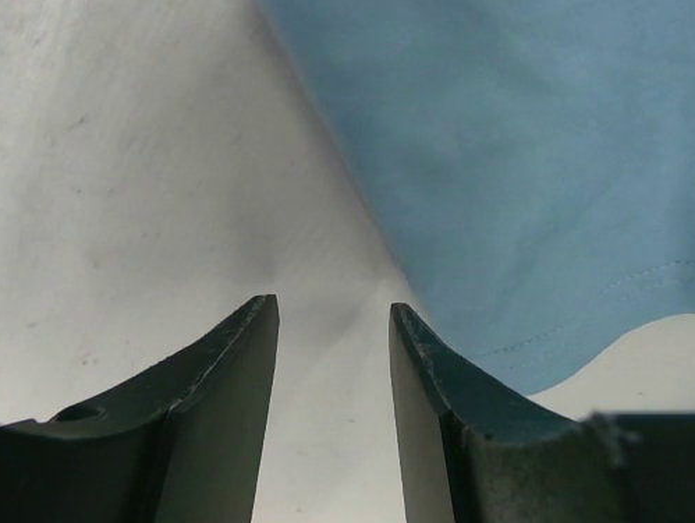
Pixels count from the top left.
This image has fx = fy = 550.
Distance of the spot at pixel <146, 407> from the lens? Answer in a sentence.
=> It's roughly 3.0 inches from the lens.
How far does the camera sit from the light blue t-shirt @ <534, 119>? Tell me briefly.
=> Maybe 5.5 inches.
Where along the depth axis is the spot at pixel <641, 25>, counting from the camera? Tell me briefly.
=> 5.1 inches from the camera.
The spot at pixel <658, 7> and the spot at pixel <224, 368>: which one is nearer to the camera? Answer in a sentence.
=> It's the spot at pixel <224, 368>.
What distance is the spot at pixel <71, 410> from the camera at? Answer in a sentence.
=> That's 3.0 inches.
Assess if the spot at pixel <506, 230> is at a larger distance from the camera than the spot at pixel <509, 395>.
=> yes
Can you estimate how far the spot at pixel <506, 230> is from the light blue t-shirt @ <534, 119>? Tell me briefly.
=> Roughly 1.3 inches in a straight line.
